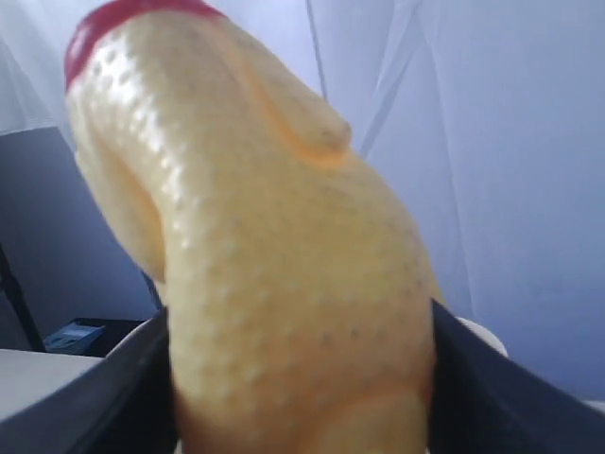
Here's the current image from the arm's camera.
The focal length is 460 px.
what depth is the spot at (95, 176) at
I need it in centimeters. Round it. It's 11 cm away.
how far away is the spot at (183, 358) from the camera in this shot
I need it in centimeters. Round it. Maybe 9 cm.
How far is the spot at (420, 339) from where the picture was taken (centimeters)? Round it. Its depth is about 9 cm.
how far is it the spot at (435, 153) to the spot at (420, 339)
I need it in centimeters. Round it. They're about 47 cm apart.
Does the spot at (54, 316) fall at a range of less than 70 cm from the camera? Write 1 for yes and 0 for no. 0
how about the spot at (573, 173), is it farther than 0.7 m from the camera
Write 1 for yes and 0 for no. 0
